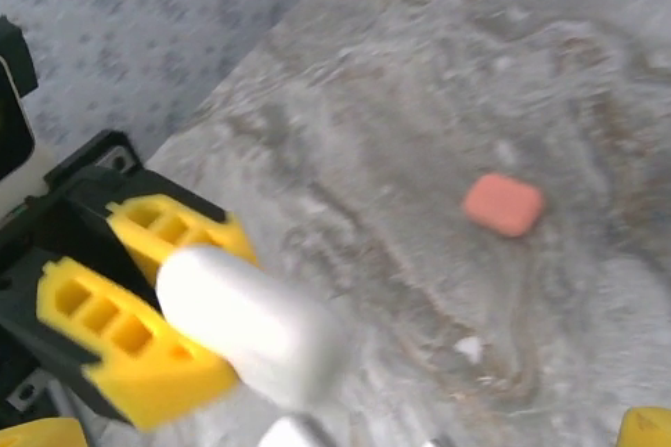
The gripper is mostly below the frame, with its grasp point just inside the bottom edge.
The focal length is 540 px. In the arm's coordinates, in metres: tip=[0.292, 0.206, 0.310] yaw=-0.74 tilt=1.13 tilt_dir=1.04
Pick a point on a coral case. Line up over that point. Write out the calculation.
Coral case: at (504, 204)
Spot straight below the gripper: below the picture
Offset right in the picture ~ 0.015 m
Offset up in the picture ~ 0.244 m
Picture right, in the arm's axes = (cos(yaw), sin(yaw)) = (cos(-0.74), sin(-0.74)) = (0.738, -0.674)
Picture up, in the arm's axes = (-sin(yaw), cos(yaw)) = (0.674, 0.738)
Move = offset right * picture right + offset up * picture up = 0.015 * (0.738, -0.674) + 0.244 * (0.674, 0.738) = (0.176, 0.170) m
Goal = tip + move = (0.292, 0.206) + (0.176, 0.170) = (0.468, 0.376) m
Distance to move = sqrt(0.176**2 + 0.170**2) = 0.245 m
Lined up to begin with (within 0.02 m)? 0.245 >= 0.02, so no
